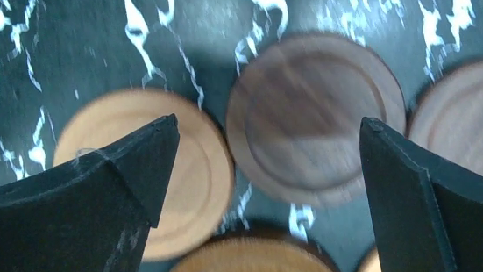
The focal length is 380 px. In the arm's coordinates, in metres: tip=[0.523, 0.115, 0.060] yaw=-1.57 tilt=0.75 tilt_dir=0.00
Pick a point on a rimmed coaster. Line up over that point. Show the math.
Rimmed coaster: at (316, 84)
Spot straight below the gripper: (268, 105)
Gap right in the image ≈ 0.024 m
Gap up in the image ≈ 0.010 m
Image right, in the arm's axes = (cos(yaw), sin(yaw)) = (cos(-1.57), sin(-1.57)) = (0.001, -1.000)
Image up, in the arm's axes = (-sin(yaw), cos(yaw)) = (1.000, 0.001)
Move = gap right × image right + gap up × image up = 0.024 × (0.001, -1.000) + 0.010 × (1.000, 0.001) = (0.010, -0.024) m
Goal = tip + move = (0.523, 0.115) + (0.010, -0.024) = (0.533, 0.091) m
Distance to move = √(0.010² + (-0.024)²) = 0.026 m
Lined up before the move (within 0.02 m)? 0.026 ≥ 0.02, so no
